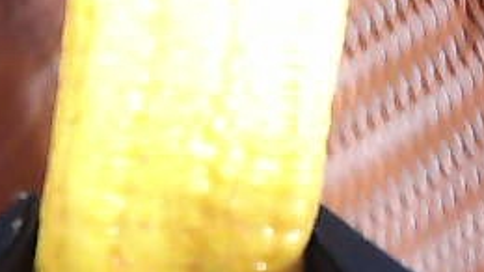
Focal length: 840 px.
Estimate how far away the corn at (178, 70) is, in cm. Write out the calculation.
Real span ~ 3.8 cm
Endpoints: (64, 55), (332, 90)
Span in pixels = sqrt((332 - 64)**2 + (90 - 55)**2) = 270 px
Depth = focal length * real span / span in pixels = 840 * 3.8 / 270 = 11.8 cm
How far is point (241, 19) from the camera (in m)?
0.112
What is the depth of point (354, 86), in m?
0.256
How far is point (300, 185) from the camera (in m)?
0.115
